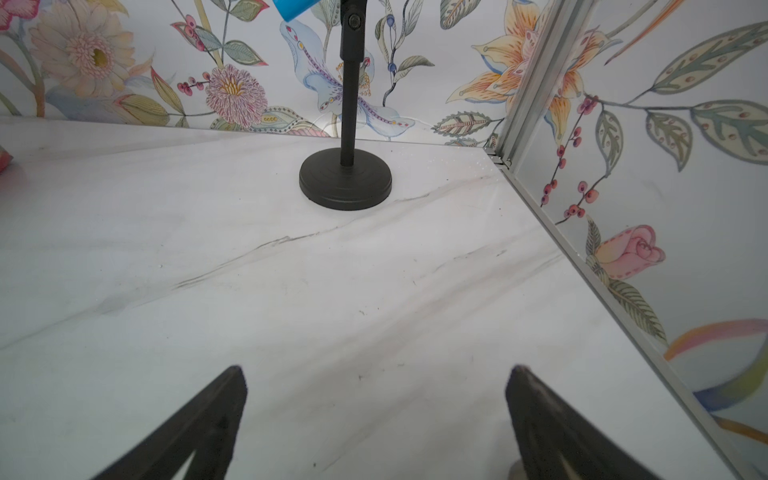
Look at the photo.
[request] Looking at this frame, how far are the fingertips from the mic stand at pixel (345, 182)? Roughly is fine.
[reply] 24 cm
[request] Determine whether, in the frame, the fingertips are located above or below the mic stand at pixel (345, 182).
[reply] below
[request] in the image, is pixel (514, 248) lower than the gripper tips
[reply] no
